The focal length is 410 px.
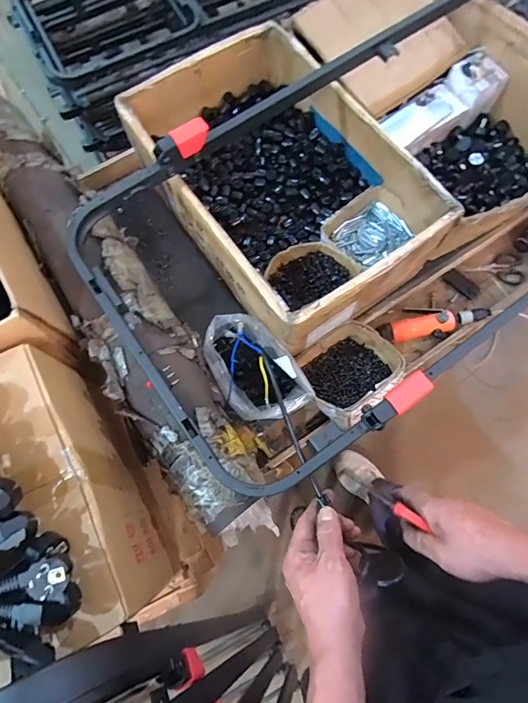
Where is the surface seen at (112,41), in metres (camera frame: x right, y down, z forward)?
(-0.624, -1.282, 1.711)

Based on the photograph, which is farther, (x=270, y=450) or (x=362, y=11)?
(x=362, y=11)

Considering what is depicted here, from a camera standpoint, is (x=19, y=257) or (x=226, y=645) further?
(x=226, y=645)

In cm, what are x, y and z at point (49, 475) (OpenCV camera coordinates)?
(-24.2, 14.0, 46.7)

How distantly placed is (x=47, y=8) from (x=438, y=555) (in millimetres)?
1969

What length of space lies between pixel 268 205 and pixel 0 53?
1.965 metres

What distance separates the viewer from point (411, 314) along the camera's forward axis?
0.806m

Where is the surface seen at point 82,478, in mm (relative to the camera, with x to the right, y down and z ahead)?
(-202, 142, 462)

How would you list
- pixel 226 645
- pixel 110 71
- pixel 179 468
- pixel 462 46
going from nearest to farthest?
1. pixel 179 468
2. pixel 462 46
3. pixel 226 645
4. pixel 110 71

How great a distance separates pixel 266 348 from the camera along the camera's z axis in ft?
2.277

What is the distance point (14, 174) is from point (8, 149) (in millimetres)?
53

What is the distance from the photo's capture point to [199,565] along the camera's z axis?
65.8 cm

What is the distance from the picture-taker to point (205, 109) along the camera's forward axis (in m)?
0.824

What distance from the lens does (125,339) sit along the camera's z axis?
0.540m

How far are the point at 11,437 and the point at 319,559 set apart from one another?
14.58 inches

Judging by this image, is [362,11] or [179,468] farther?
[362,11]

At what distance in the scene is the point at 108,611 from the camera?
41.7 cm

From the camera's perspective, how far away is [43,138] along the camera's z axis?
27.71 inches

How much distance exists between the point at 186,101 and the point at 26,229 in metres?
0.410

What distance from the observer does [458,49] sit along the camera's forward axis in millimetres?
813

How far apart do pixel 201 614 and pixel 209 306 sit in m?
0.952

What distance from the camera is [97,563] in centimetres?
43.0

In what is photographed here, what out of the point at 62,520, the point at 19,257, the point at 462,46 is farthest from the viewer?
the point at 462,46
